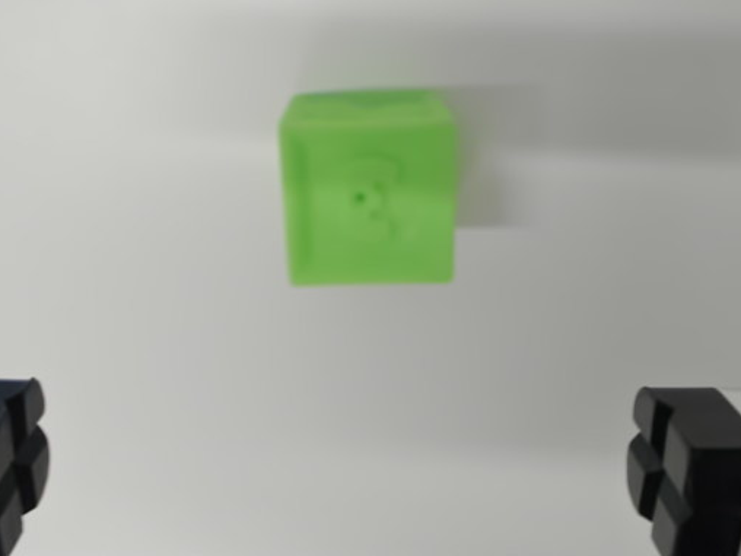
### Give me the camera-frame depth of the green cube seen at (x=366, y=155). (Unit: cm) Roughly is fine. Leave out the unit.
23

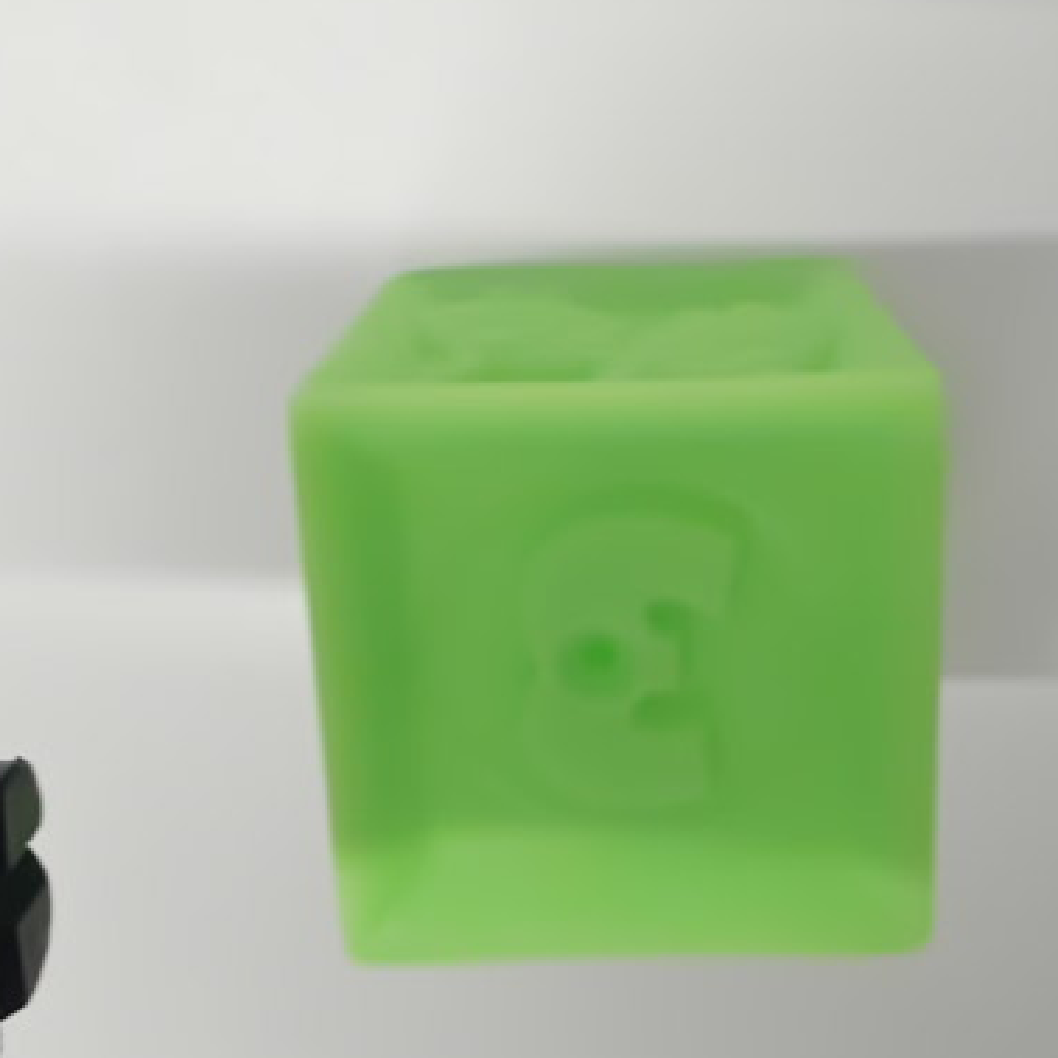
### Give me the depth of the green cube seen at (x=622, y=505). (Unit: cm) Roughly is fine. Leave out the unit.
12

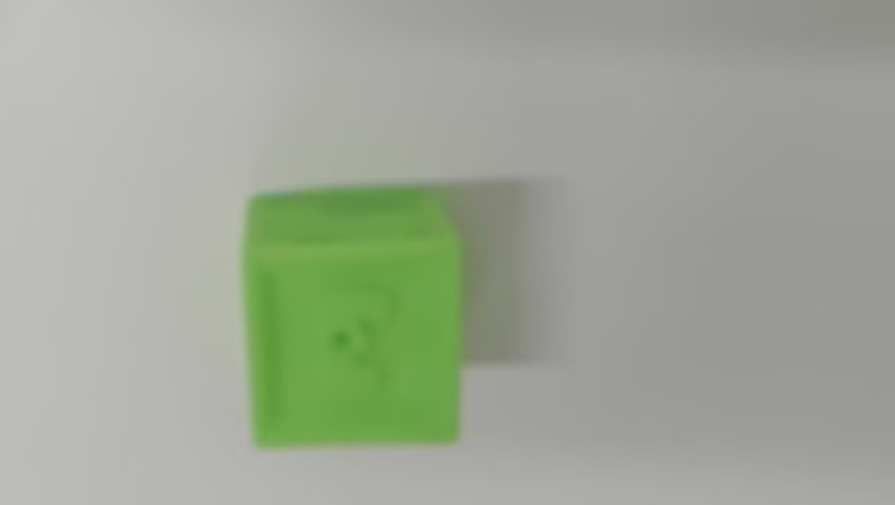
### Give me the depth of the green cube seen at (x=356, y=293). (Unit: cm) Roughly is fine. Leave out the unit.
31

